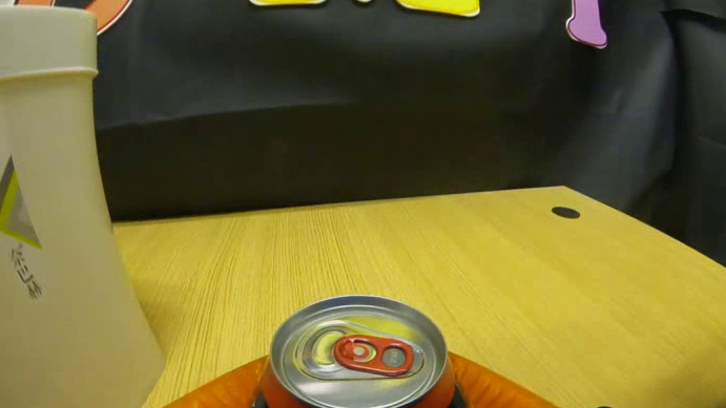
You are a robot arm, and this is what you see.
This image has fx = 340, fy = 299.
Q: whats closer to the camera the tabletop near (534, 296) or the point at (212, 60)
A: Weighing the tabletop near (534, 296) against the point at (212, 60) for camera distance, the nearer is the tabletop near (534, 296).
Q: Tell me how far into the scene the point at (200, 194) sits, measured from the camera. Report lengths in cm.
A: The camera is separated from the point at (200, 194) by 45.9 centimetres.
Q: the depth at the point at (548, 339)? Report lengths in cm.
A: The point at (548, 339) lies at roughly 22.5 centimetres from the camera.
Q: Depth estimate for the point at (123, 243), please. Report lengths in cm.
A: The scene depth at the point at (123, 243) is 39.2 centimetres.
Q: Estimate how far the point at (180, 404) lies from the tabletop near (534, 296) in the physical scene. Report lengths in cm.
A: The tabletop near (534, 296) and the point at (180, 404) sit about 30.8 centimetres from each other.
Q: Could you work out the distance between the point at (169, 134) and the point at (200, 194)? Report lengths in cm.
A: The distance from the point at (169, 134) to the point at (200, 194) is 11.3 centimetres.
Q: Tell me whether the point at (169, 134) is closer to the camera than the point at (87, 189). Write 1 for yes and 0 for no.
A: 0
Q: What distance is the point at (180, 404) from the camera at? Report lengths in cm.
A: The distance between the lens and the point at (180, 404) is 8.1 centimetres.
